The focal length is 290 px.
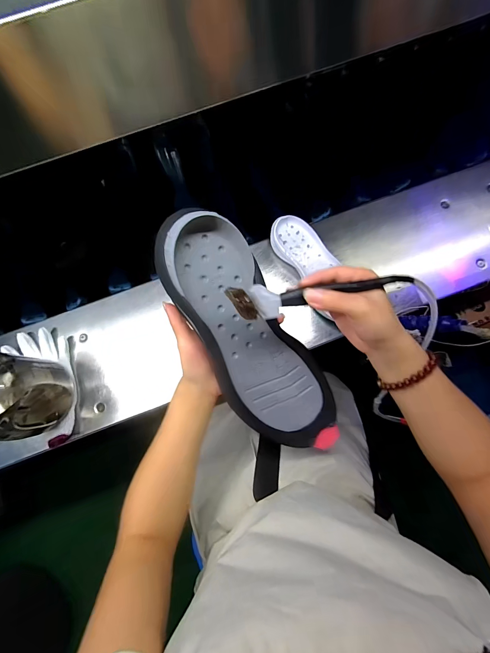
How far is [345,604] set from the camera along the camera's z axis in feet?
0.567

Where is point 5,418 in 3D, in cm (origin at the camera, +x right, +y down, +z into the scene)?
(-33.8, 13.0, 41.2)

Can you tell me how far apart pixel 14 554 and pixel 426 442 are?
140.2 centimetres

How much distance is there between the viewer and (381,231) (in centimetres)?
60.0

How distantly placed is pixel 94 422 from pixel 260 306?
1.435 feet

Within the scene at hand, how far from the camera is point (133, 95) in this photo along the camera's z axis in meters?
0.511

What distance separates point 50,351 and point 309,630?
1.845 feet

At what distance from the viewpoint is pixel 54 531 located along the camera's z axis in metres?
1.115

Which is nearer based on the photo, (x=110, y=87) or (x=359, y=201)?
(x=110, y=87)

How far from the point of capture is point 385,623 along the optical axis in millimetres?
162

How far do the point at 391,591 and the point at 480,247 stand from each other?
63.2 cm

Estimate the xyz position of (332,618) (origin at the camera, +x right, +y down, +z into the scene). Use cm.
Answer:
(5.0, 16.6, 16.5)

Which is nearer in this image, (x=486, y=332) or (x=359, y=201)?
(x=486, y=332)

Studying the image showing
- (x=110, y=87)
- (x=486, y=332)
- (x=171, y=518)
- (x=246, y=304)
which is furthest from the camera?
(x=110, y=87)

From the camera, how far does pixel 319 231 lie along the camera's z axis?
2.048 feet

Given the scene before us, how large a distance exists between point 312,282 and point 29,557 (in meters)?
1.434

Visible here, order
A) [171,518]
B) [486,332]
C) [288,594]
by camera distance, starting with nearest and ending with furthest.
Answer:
[288,594] < [171,518] < [486,332]

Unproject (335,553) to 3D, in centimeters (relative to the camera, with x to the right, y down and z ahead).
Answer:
(6.6, 16.7, 21.4)

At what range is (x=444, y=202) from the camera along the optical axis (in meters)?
0.590

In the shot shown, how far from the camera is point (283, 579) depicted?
7.78 inches

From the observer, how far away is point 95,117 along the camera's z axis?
0.544 meters

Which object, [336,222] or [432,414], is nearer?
[432,414]

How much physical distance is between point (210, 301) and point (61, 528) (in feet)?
4.360
